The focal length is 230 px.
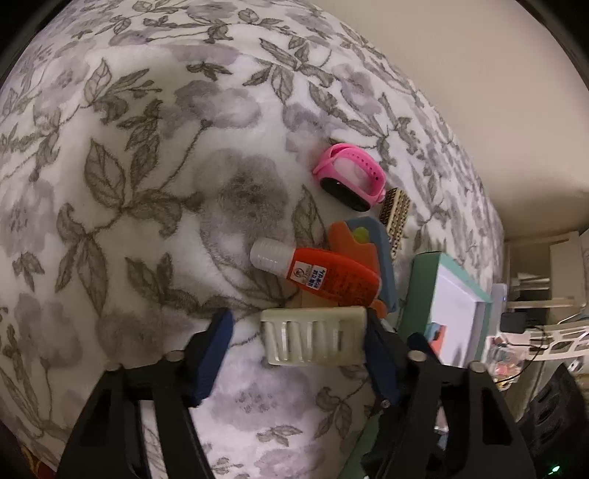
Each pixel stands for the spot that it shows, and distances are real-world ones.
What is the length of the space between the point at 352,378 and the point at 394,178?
0.606ft

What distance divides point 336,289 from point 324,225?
0.176 ft

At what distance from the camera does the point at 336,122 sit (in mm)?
173

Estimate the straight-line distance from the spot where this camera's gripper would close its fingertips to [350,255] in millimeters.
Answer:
50

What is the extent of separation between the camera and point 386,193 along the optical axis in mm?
190

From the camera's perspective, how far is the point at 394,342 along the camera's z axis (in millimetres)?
81

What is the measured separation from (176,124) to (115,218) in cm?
7.1

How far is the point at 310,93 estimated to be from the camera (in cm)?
16.4

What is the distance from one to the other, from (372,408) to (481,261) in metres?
0.325

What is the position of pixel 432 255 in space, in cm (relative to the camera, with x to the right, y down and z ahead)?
(12.7, 0.2, 17.8)

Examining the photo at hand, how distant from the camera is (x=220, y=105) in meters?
0.130

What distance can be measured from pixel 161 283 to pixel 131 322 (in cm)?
3.0

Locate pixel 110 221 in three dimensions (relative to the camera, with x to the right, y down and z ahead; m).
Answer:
(-0.103, -0.018, 0.096)

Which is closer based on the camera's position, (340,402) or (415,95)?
(340,402)

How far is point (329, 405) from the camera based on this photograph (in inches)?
5.75

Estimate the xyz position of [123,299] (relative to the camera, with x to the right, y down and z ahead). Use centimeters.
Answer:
(-9.3, 2.6, 9.7)

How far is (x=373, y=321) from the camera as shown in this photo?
97mm

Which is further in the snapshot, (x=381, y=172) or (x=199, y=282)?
(x=381, y=172)

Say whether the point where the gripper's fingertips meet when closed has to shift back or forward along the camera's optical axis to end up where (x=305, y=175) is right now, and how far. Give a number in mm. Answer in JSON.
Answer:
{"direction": "forward", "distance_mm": 23}

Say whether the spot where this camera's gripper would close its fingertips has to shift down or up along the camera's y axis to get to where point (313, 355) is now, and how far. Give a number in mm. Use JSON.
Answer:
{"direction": "down", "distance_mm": 18}

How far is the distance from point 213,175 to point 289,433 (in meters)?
0.187

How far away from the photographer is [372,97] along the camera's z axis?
0.201 metres

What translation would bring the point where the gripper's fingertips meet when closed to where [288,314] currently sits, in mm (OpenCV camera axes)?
(-2, -4, -19)

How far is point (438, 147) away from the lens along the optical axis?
260 mm

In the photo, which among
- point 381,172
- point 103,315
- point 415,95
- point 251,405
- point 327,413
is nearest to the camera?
point 103,315

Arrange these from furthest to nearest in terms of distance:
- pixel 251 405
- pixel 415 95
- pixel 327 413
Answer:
1. pixel 415 95
2. pixel 327 413
3. pixel 251 405

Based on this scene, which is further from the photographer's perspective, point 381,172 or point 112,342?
point 381,172
